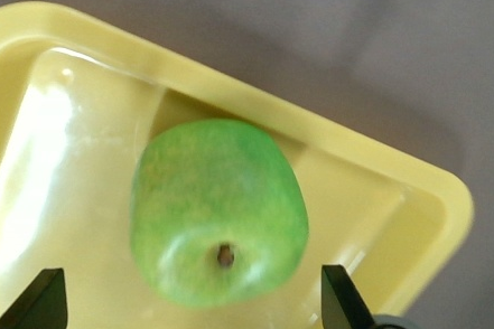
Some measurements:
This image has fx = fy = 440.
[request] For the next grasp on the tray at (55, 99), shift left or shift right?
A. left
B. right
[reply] A
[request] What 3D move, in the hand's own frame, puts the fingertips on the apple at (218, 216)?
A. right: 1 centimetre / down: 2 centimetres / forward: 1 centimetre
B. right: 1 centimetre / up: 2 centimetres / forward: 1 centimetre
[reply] B
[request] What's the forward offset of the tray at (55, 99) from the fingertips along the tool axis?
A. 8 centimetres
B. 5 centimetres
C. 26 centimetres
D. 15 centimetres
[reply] B
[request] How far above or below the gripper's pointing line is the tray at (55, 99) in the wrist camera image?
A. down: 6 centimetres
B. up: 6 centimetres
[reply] B
